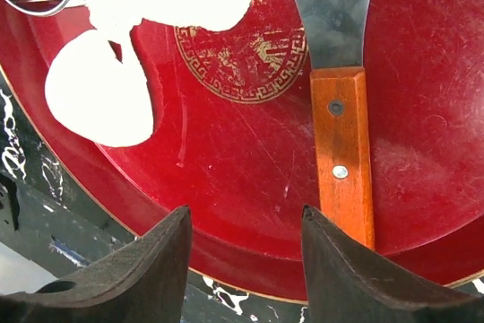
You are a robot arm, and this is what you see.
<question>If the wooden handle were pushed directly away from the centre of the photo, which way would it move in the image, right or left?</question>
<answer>right</answer>
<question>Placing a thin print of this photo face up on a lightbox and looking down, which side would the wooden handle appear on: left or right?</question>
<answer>right</answer>
